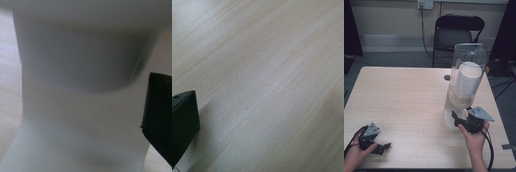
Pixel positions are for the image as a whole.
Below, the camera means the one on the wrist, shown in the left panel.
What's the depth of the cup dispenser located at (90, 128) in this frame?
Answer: The camera is separated from the cup dispenser located at (90, 128) by 22.2 cm.
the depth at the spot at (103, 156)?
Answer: The camera sees the spot at (103, 156) at a depth of 22.2 cm.
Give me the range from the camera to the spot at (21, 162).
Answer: The spot at (21, 162) has a depth from the camera of 20.7 cm.
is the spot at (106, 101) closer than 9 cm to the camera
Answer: no
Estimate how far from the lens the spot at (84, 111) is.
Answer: The spot at (84, 111) sits 21.2 cm from the camera.
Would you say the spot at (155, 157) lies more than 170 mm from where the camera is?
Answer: yes
